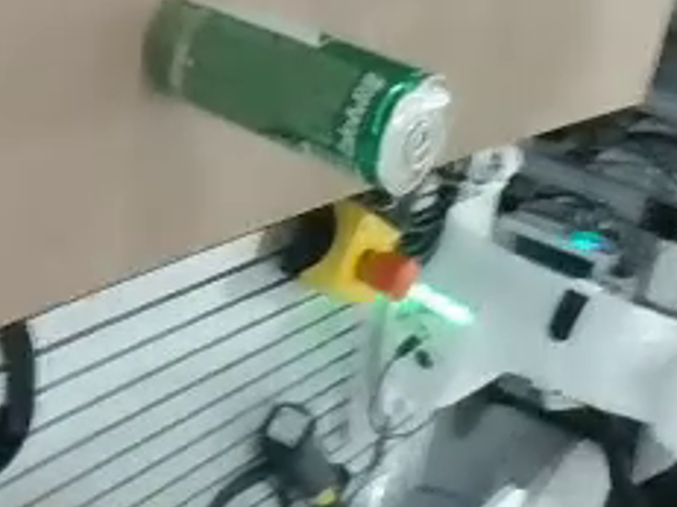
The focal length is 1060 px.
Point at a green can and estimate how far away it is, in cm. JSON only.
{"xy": [359, 109], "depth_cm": 40.7}
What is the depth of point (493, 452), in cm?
410.1
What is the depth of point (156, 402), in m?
0.822
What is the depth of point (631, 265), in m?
2.953
